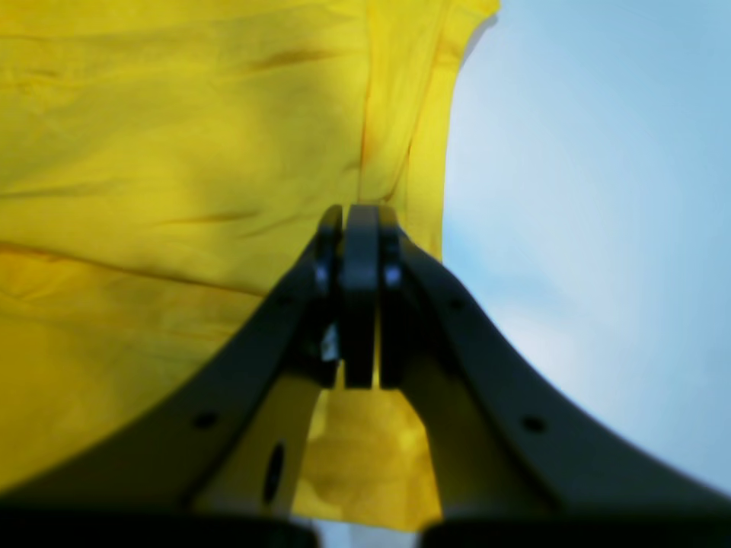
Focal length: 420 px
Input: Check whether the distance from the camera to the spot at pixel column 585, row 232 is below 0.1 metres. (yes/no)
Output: No.
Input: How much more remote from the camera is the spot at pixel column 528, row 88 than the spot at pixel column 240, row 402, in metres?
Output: 0.12 metres.
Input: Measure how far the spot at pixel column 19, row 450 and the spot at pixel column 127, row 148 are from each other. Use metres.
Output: 0.14 metres.
